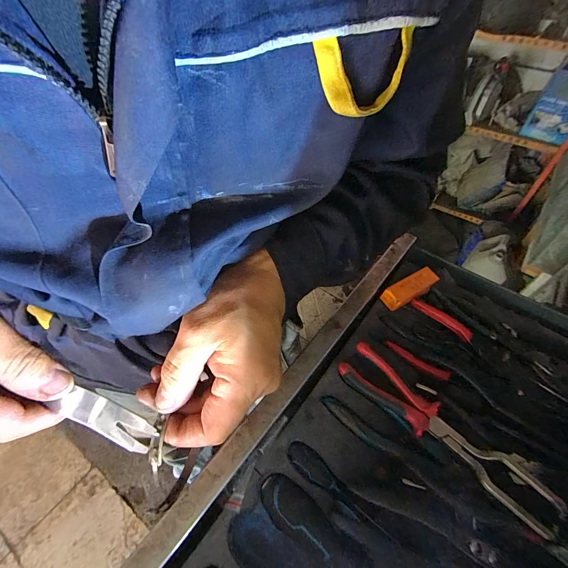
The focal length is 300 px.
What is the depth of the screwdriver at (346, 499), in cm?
27.9
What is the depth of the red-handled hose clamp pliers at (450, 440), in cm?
29.4
